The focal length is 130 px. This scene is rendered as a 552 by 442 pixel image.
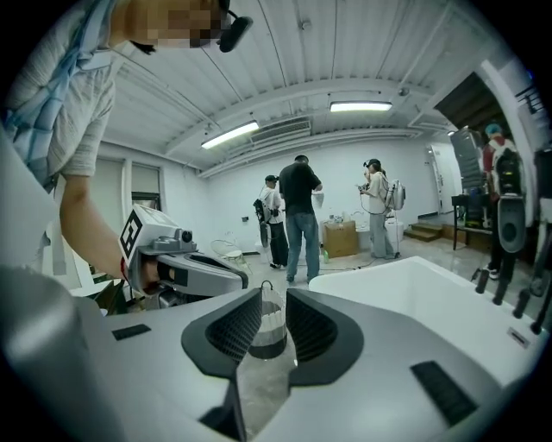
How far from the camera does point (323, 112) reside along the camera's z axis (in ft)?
6.366

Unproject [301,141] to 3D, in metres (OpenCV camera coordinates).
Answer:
(0.654, -1.906, 2.638)

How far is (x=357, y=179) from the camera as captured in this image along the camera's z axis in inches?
111.07

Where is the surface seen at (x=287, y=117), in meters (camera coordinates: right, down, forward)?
(0.286, -2.061, 2.089)

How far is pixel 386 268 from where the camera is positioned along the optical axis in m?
0.612

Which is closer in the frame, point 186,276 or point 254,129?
point 186,276

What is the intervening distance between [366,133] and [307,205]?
2.746 meters

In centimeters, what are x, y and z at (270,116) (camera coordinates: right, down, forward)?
(-4.9, -213.6, 212.4)

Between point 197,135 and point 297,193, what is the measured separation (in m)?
2.213

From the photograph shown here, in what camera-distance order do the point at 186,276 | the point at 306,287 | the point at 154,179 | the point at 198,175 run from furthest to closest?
the point at 198,175, the point at 154,179, the point at 306,287, the point at 186,276

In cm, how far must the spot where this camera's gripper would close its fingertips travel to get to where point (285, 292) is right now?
169.3

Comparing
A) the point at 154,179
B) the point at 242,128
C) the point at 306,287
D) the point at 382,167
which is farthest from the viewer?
the point at 382,167

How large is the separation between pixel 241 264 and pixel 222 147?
2.960 metres

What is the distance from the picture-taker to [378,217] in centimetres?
177.0

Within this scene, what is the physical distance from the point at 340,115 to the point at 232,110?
2279 mm

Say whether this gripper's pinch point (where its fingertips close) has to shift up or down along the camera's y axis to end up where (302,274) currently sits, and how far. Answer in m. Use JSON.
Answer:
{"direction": "down", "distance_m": 0.749}

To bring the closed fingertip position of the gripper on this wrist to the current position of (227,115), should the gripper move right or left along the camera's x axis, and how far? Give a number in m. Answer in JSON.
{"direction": "left", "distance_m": 0.750}

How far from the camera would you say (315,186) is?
144.5cm

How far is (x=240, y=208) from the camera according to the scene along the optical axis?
3.650 meters

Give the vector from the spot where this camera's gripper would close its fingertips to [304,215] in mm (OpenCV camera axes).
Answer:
(377, -159, 1406)

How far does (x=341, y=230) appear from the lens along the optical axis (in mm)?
2266

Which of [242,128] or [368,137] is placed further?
[368,137]

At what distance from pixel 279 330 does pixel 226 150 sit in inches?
148.84

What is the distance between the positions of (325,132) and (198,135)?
3.079 m

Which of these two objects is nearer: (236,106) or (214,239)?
(236,106)

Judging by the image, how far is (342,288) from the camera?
64.3 centimetres

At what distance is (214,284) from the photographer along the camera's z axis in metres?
0.129
